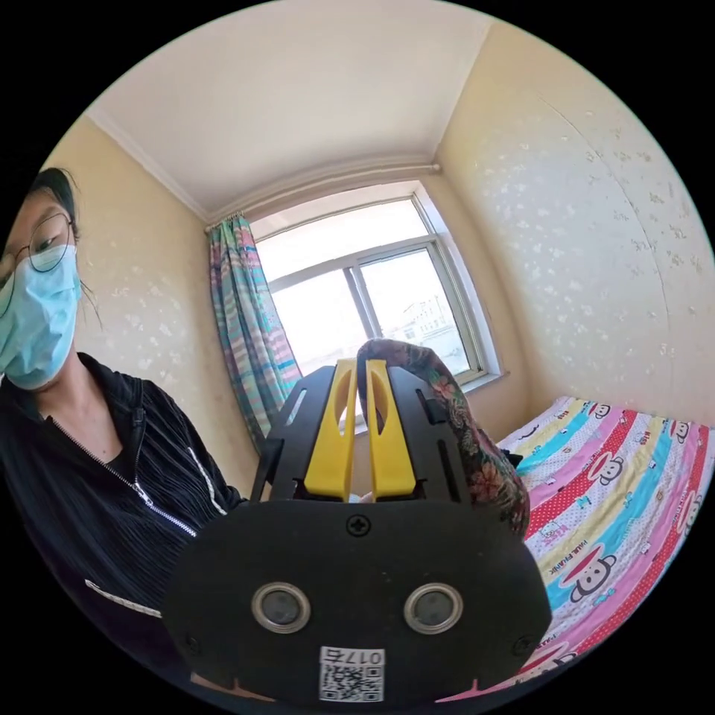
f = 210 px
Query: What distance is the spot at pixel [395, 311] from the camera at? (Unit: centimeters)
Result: 157
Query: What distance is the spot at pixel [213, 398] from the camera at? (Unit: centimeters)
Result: 100
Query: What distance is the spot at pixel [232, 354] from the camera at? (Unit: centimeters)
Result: 120
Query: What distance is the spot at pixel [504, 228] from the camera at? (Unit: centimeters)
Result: 106
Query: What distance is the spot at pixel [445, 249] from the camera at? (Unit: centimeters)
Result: 150
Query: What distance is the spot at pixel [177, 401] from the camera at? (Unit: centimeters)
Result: 73
